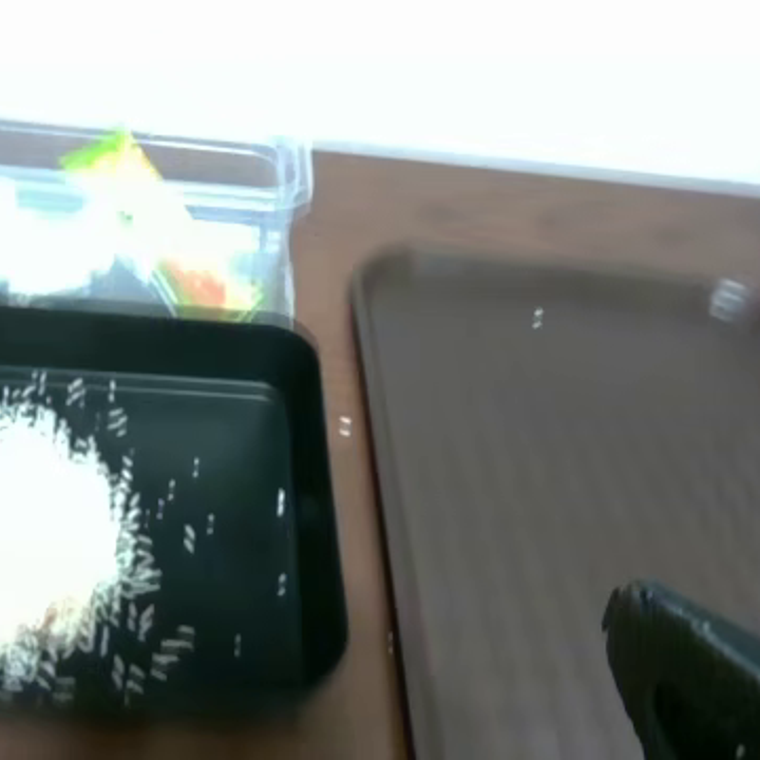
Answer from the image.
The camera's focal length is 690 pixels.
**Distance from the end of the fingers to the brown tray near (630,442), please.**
331 millimetres

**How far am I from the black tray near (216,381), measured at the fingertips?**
269 millimetres

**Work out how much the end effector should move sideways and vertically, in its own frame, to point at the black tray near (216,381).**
39 millimetres left, then 86 millimetres down

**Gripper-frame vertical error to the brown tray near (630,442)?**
120 millimetres down

